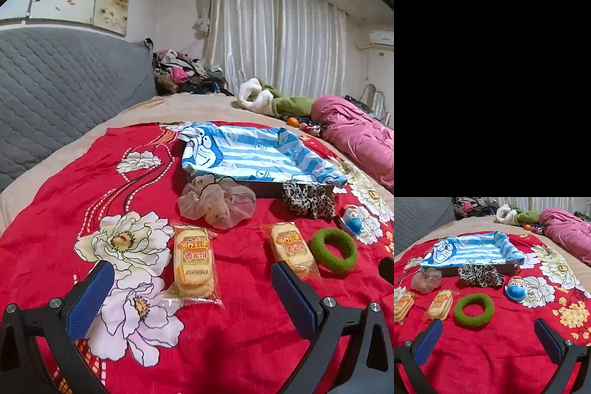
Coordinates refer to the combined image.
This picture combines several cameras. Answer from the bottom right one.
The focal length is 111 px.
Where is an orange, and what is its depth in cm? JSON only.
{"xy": [527, 227], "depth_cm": 81.0}
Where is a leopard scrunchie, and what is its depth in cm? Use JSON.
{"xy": [480, 276], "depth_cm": 26.7}
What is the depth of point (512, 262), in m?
0.31
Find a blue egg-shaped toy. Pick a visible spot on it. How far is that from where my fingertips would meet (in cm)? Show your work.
Where the fingertips would meet: pixel (490, 317), depth: about 12.9 cm
Blue egg-shaped toy: pixel (515, 288), depth: about 23.3 cm
Forward = object depth - fingertip depth = 23.3 - 12.9 = 10.4 cm
Right of the fingertips: about 5.5 cm
Down from the fingertips: about -3.4 cm
Distance = sqrt(forward^2 + right^2 + down^2) = sqrt(10.4^2 + 5.5^2 + (-3.4)^2) = 12.2 cm
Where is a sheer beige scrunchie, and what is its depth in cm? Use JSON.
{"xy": [426, 279], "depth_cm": 26.7}
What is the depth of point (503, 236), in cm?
43.4
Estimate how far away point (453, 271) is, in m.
0.32
